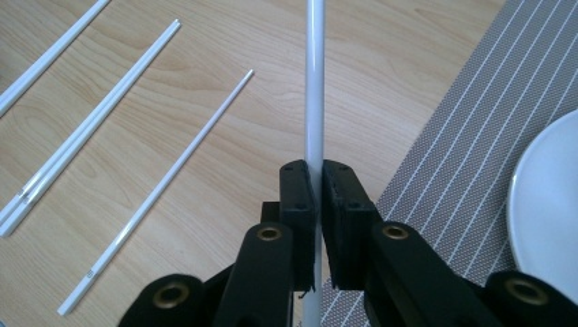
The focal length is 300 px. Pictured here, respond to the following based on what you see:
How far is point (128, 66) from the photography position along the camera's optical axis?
0.956 ft

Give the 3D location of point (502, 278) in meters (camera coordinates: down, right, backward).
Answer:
(0.022, 0.041, -0.057)

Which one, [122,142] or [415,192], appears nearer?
[415,192]

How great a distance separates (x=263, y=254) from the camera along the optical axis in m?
0.062

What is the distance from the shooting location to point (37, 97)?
292 mm

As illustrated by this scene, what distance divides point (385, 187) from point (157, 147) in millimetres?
196

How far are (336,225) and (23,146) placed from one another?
32.9cm

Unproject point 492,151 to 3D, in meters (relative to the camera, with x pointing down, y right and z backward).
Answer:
(-0.009, 0.159, -0.229)

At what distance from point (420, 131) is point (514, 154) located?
7.1 centimetres

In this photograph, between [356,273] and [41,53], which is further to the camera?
[41,53]

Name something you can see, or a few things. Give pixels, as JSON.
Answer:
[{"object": "single white chopstick", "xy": [314, 87]}]

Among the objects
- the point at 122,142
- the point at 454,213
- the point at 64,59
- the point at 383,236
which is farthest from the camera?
the point at 64,59

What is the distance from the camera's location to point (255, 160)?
248 millimetres

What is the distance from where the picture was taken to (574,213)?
0.206m

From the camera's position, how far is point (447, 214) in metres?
0.219

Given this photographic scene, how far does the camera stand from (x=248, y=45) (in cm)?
28.3

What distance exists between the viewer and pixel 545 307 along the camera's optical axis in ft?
0.165

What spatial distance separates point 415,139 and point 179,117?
204 mm
